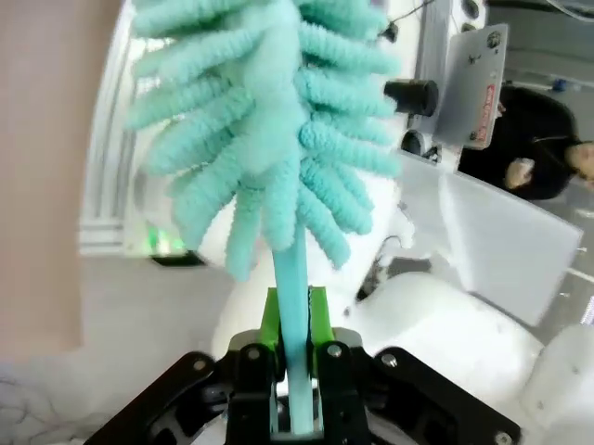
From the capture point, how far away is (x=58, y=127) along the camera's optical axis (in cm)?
29.0

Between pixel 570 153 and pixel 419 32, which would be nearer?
pixel 419 32

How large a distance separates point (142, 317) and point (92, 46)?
1379 millimetres

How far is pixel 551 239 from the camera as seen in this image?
378 millimetres

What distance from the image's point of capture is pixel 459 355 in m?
0.264

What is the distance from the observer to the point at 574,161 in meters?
1.154

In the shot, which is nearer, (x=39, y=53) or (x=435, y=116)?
(x=39, y=53)

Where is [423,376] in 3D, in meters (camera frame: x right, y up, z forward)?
(0.040, -0.047, 0.094)

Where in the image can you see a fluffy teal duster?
[270,121]

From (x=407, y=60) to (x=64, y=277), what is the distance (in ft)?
2.654

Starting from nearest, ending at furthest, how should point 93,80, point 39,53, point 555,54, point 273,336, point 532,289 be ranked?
point 273,336
point 39,53
point 93,80
point 532,289
point 555,54

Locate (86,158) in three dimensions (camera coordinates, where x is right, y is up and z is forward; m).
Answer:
(-0.239, 0.079, 0.325)

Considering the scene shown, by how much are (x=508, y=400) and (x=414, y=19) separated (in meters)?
0.808

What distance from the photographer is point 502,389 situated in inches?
9.99

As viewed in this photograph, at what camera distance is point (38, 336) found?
0.329 metres

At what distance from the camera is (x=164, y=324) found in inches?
59.57

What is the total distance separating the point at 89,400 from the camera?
1289mm

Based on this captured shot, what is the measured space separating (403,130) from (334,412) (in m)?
0.802
